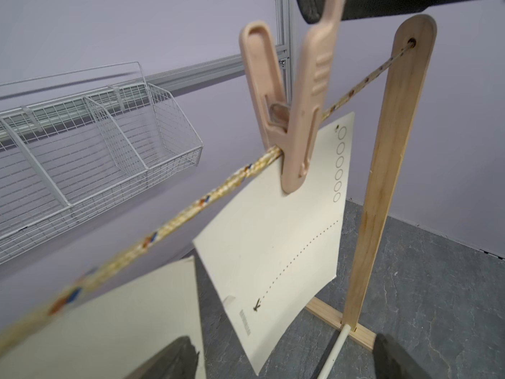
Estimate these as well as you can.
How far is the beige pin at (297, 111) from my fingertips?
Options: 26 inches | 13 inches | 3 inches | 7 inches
3 inches
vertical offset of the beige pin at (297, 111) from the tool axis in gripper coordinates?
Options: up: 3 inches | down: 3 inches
up: 3 inches
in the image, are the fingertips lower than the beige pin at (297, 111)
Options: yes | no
yes
